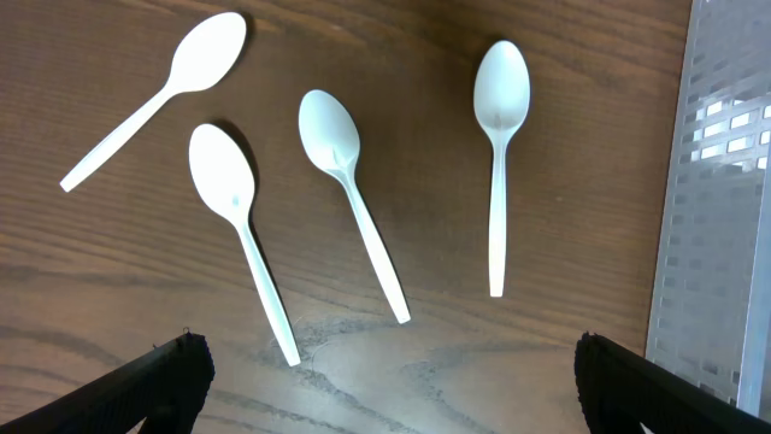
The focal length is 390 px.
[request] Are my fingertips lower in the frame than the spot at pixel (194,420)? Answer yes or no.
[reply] No
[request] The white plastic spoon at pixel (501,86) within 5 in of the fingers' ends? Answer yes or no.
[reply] No
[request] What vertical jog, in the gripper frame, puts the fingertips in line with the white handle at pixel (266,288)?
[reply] 3.4 in down
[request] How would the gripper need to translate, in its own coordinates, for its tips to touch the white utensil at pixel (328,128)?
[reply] 1.6 in left, 0.4 in up, 7.5 in forward
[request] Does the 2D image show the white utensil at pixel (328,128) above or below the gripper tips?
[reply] Above
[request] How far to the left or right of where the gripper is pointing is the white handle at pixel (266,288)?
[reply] 3.2 in left
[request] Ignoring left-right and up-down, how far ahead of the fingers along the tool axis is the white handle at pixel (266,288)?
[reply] Approx. 5.7 in
